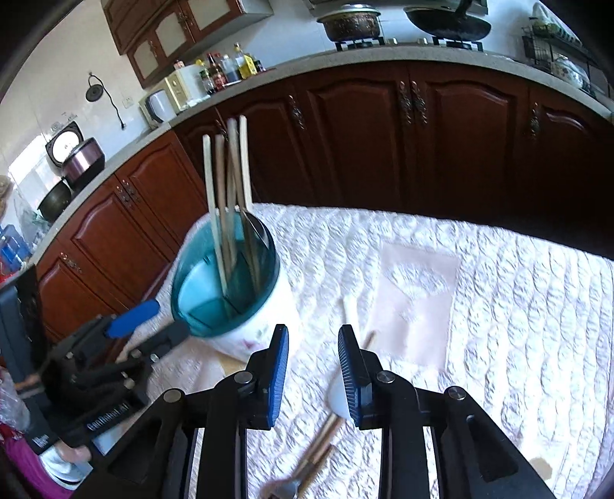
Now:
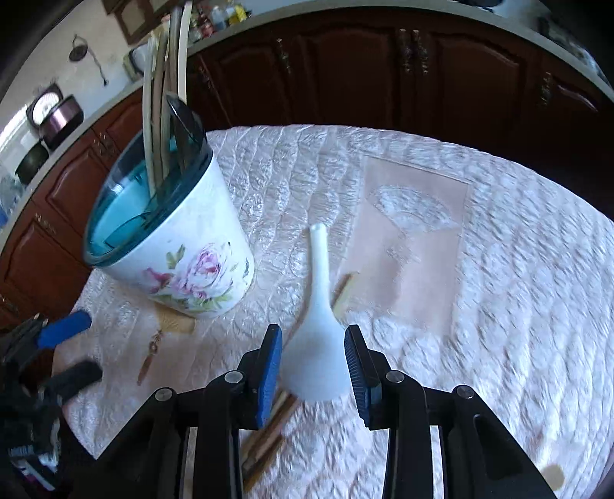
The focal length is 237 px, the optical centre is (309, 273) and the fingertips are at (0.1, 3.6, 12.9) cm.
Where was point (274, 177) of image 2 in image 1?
[311, 255]
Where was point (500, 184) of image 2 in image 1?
[483, 253]
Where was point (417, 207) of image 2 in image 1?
[420, 278]
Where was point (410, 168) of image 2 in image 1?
[415, 249]
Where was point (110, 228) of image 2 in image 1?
[190, 302]
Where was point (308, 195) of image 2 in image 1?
[339, 272]
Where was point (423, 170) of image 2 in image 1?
[424, 250]
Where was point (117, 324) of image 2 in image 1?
[179, 371]
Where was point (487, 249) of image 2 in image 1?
[472, 304]
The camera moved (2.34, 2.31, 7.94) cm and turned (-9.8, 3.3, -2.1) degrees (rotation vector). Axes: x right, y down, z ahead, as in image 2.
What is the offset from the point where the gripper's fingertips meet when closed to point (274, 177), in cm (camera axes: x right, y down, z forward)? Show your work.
Same point in image 1: (311, 255)
Lens distortion: too large to triangulate
Depth ≈ 23.5 cm
Right of the camera ≈ -3.6 cm
Down from the camera ≈ -10.1 cm
From the fingertips = (right, down, depth) − fingertips = (-3.6, -10.1, 23.5) − (0.1, 3.6, 12.9) = (-3.7, -13.7, 10.6) cm
If I closed now, would that point be between the fingertips? no
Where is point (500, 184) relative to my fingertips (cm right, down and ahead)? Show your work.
Same point in image 1: (483, 253)
Lens distortion: too large to triangulate
Depth ≈ 14.6 cm
Right of the camera ≈ 16.8 cm
Down from the camera ≈ -7.7 cm
From the fingertips = (right, down, depth) − fingertips = (16.8, -7.7, 14.6) − (0.1, 3.6, 12.9) = (16.7, -11.3, 1.7) cm
If I closed now, would that point be between the fingertips? no
